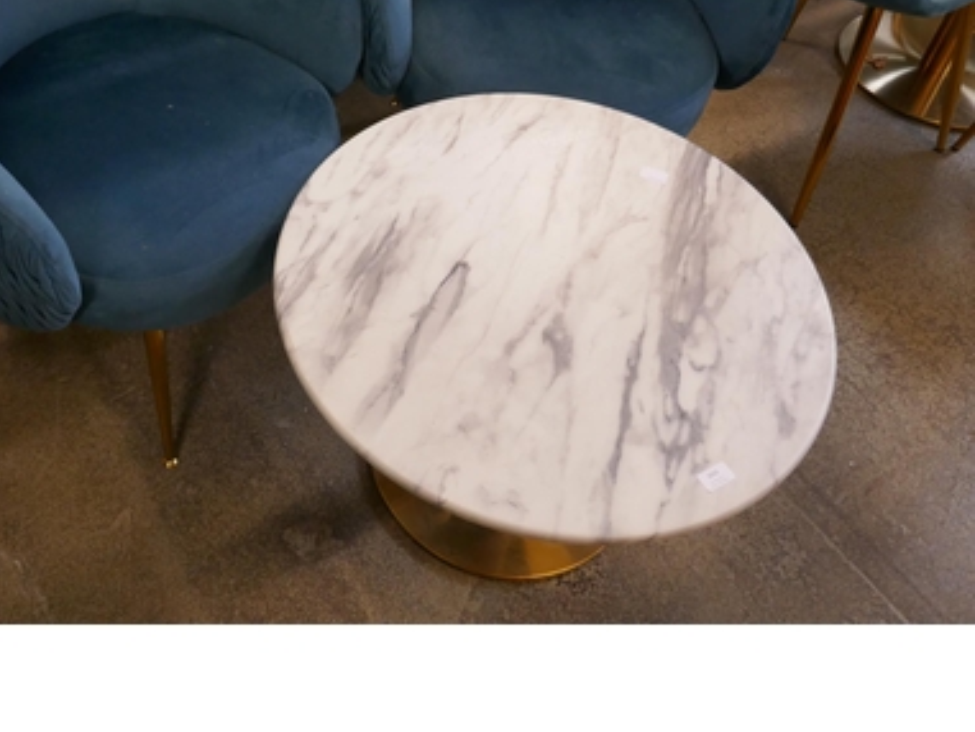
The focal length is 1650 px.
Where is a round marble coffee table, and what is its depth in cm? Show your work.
Location: (551, 326)
Edges: (280, 244), (822, 413)
Span in the image = √((822 − 280)² + (413 − 244)²) = 568 px
True span ≈ 68.4 cm
Distance = focal length × true span / span in the image = 1650 × 68.4 / 568 = 198.7 cm
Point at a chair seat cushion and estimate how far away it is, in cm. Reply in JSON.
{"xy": [157, 159], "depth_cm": 220.0}
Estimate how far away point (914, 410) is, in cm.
252.1
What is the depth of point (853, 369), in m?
2.574
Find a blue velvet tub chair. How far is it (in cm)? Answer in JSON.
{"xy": [75, 42], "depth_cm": 236.9}
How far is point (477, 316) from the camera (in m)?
1.986
